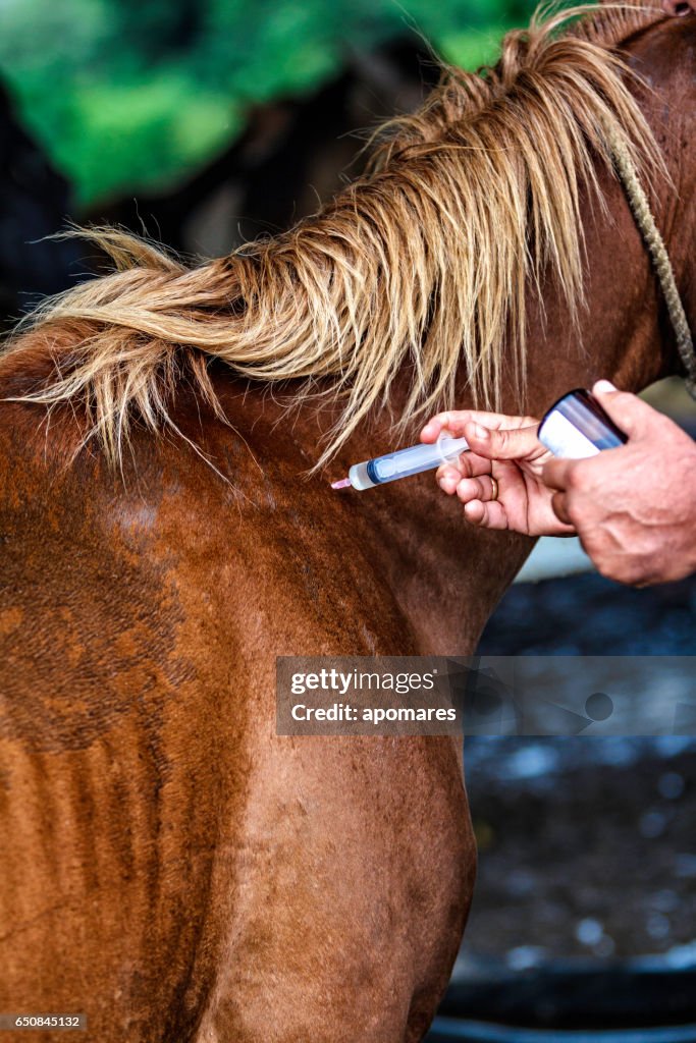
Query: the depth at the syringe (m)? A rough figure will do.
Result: Approximately 1.13 meters.
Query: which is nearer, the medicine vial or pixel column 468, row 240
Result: The medicine vial.
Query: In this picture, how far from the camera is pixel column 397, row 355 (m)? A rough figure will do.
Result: Approximately 1.20 meters.
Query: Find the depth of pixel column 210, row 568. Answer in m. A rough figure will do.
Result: Approximately 1.07 meters.
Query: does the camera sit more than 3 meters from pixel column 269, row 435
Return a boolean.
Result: False
